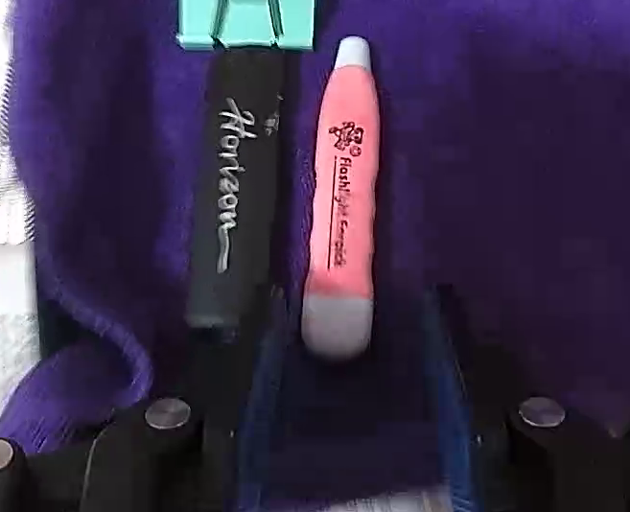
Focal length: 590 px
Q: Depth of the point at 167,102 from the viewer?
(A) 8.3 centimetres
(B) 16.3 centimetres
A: (B) 16.3 centimetres
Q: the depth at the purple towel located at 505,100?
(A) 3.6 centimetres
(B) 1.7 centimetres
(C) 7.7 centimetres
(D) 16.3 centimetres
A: (D) 16.3 centimetres
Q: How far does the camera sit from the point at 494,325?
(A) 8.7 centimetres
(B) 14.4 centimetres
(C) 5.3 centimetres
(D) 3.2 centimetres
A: (B) 14.4 centimetres
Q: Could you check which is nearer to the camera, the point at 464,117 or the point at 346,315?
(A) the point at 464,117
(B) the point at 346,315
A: (B) the point at 346,315
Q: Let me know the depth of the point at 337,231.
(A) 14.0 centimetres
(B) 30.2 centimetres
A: (A) 14.0 centimetres
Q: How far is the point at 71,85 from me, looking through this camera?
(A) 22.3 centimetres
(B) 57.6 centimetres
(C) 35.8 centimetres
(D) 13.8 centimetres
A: (D) 13.8 centimetres
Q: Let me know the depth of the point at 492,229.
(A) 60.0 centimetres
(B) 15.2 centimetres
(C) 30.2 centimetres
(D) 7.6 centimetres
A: (B) 15.2 centimetres
